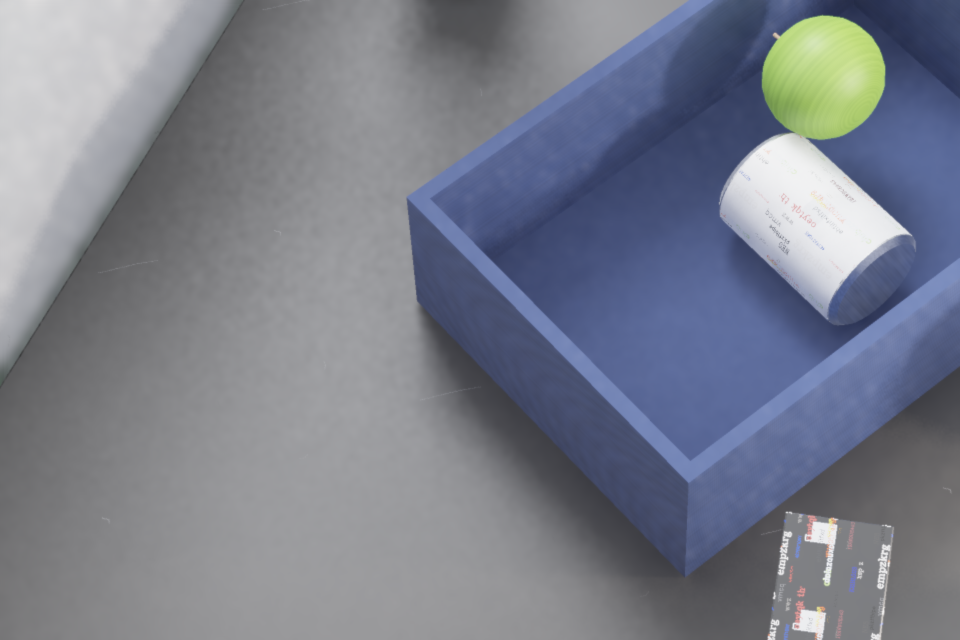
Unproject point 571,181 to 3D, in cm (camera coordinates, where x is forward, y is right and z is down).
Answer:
(205.7, 5.9, -8.9)

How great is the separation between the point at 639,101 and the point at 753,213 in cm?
10.8

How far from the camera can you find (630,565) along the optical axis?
1946 mm

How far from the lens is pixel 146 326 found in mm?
2047

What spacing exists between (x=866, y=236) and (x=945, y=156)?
0.479ft

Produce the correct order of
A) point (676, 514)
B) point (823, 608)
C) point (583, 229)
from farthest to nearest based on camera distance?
point (583, 229)
point (676, 514)
point (823, 608)

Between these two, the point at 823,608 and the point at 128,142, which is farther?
the point at 128,142

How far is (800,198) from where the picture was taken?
199.0 cm

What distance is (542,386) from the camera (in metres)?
1.948

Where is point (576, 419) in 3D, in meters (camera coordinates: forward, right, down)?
(1.932, 0.058, 0.060)

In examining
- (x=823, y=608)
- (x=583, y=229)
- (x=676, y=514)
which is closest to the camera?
(x=823, y=608)

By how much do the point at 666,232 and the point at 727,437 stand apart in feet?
0.817

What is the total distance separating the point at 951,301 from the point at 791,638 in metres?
0.325

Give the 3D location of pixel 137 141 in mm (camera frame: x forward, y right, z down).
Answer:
(2118, -227, -118)

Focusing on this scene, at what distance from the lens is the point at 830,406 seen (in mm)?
1906

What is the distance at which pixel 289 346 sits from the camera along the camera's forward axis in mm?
2036

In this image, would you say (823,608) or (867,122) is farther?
(867,122)

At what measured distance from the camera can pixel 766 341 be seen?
2.021 metres

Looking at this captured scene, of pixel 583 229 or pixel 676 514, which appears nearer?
pixel 676 514

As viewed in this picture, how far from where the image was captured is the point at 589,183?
2.076 metres

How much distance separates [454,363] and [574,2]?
0.294 m

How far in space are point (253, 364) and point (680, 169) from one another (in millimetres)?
309

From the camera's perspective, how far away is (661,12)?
2163 millimetres
